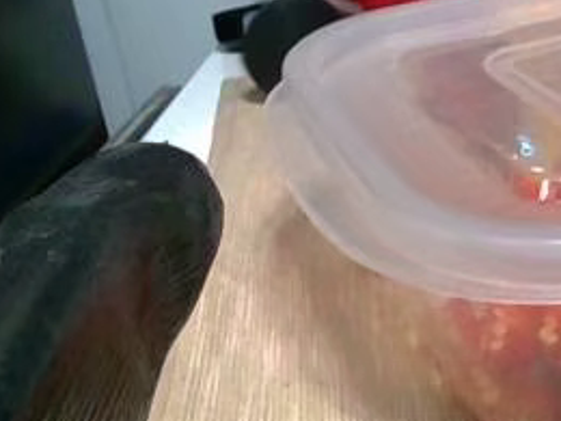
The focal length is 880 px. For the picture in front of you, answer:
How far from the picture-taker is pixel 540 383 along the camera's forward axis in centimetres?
14.9

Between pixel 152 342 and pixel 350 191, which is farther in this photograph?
pixel 350 191

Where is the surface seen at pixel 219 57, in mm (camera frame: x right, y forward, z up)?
(-34, 499, 87)

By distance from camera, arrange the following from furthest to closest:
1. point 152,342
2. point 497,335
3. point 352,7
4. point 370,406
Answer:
point 352,7
point 370,406
point 497,335
point 152,342

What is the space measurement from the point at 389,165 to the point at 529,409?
0.049 metres

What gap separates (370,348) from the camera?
0.206 meters

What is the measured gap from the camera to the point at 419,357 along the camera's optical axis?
199mm

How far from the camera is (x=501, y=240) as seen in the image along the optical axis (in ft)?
0.412

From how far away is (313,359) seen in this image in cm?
20.6

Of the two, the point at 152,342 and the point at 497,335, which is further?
the point at 497,335

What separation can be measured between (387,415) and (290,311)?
0.049m

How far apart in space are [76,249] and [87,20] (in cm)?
67.5

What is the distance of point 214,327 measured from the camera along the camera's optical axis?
0.224m

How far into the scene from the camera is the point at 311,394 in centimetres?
19.5

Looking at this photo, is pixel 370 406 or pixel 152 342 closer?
pixel 152 342

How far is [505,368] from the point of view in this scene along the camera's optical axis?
148 mm

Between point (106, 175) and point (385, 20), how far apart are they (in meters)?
0.164

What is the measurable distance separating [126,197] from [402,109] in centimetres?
11.2

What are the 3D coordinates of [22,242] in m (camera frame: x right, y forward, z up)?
(-0.021, 0.075, -0.002)

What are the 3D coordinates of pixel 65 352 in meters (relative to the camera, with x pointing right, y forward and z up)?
(-0.015, 0.069, -0.010)

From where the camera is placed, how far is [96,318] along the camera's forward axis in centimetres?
7.3

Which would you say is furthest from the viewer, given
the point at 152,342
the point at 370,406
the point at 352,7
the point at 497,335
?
the point at 352,7

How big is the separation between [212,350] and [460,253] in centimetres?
10.1
